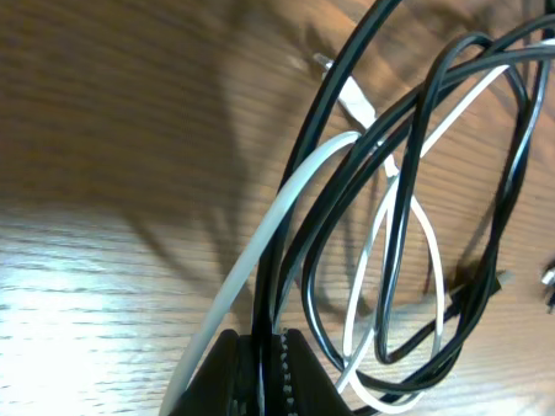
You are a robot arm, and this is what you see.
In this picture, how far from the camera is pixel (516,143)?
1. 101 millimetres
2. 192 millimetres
2
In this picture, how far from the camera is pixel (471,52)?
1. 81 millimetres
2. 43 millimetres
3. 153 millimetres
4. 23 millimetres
3
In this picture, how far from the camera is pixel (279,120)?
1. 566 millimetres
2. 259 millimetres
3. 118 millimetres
3
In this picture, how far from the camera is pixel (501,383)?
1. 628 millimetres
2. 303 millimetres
2
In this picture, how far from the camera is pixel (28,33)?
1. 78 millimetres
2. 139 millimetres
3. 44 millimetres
1
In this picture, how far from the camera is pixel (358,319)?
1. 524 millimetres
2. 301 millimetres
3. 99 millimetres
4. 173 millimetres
4
